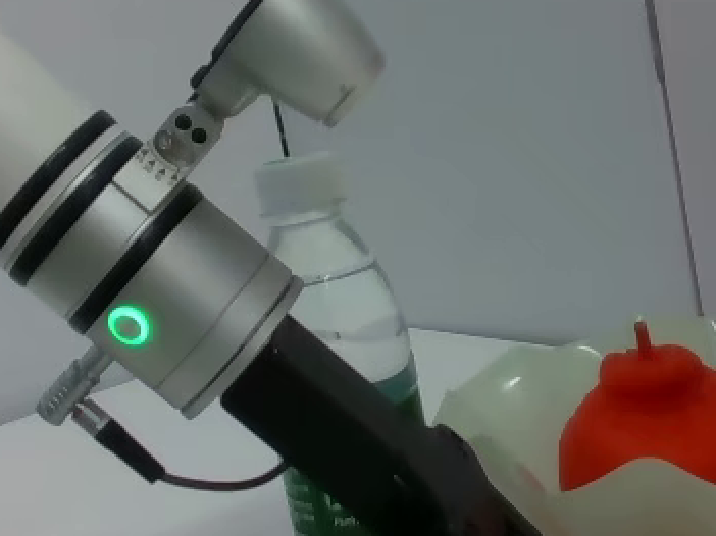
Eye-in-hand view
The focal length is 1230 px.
1. Which is the closer of the two, point (x=649, y=410) or point (x=576, y=253)? Use a full sentence.
For point (x=649, y=410) versus point (x=576, y=253), closer to the camera is point (x=649, y=410).
2. distance from camera to point (x=276, y=49)? No need to be exact. Use a full sentence.
Point (x=276, y=49) has a depth from the camera of 37 centimetres.
3. Distance between point (x=227, y=263) and point (x=649, y=410) please
No need to be exact. Use a full sentence.
Taking depth into account, point (x=227, y=263) and point (x=649, y=410) are 20 centimetres apart.
4. Is point (x=588, y=349) more than 30 centimetres from where the picture was taken? (Y/N)
Y
5. Of the two, point (x=227, y=263) and point (x=627, y=172), which one is farther back? Use a full sentence.
Looking at point (x=227, y=263) and point (x=627, y=172), the one further back is point (x=627, y=172).
6. Tell me the distance between the camera and point (x=443, y=318). No need to be exact. Use a full sentence.
From the viewpoint of this photo, point (x=443, y=318) is 91 centimetres away.
7. What's the distance between point (x=627, y=172) and point (x=443, y=318)? No need to be exact. Use a full sentence.
The straight-line distance between point (x=627, y=172) and point (x=443, y=318) is 23 centimetres.
